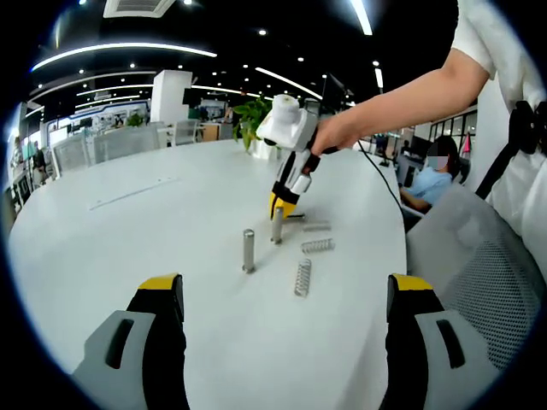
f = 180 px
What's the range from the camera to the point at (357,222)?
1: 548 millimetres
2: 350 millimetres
2
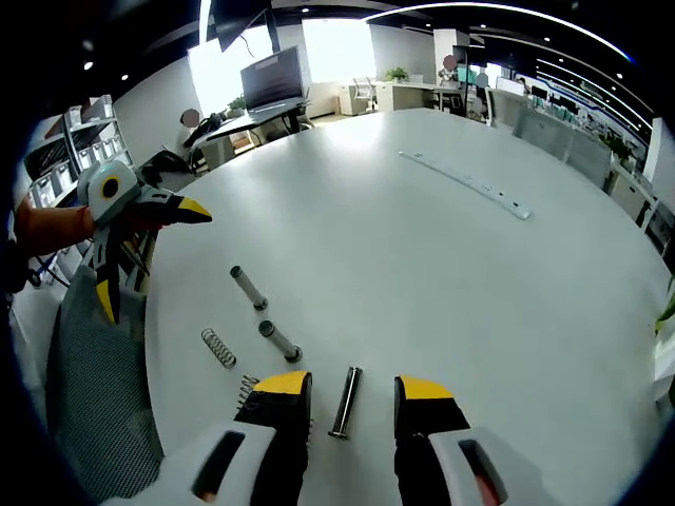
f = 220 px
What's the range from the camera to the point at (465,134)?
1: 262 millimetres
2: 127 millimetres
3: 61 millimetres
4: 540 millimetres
4
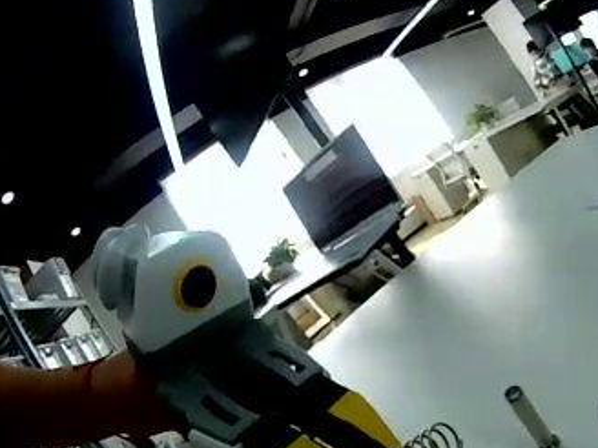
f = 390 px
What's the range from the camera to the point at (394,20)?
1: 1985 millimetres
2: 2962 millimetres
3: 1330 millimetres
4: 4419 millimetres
4
